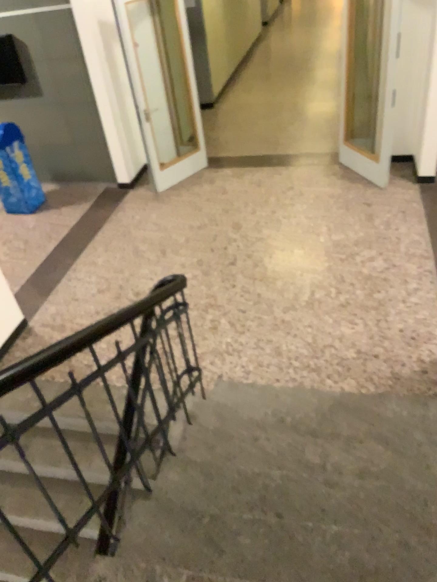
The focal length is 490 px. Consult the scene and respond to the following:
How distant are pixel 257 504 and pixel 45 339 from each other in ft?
8.58

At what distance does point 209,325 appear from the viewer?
13.3ft

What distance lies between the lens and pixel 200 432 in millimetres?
2682

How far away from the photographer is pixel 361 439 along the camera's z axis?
8.38ft

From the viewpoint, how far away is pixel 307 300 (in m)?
4.16

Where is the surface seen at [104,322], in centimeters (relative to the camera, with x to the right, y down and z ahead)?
(-44, 15, 192)

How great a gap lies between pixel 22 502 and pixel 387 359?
8.48 ft

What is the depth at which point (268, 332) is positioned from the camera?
12.8ft

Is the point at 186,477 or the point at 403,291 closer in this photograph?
the point at 186,477

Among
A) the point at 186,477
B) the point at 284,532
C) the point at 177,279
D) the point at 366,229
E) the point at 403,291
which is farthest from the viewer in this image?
the point at 366,229

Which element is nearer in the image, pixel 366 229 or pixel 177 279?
pixel 177 279

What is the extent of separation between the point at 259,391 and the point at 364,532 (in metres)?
1.39

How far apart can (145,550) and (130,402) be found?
0.60 metres

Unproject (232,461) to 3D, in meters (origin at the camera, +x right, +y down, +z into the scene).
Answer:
(0.07, 0.87, 2.40)

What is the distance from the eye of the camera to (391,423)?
270 cm

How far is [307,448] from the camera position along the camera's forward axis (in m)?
2.48

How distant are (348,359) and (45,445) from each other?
7.19 feet

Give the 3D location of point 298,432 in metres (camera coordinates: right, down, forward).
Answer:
(0.43, 0.79, 2.64)

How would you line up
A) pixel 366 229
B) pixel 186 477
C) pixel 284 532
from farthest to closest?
pixel 366 229 > pixel 186 477 > pixel 284 532

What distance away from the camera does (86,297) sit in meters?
4.52

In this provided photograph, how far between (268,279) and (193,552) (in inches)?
114

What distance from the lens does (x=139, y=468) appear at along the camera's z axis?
7.58ft
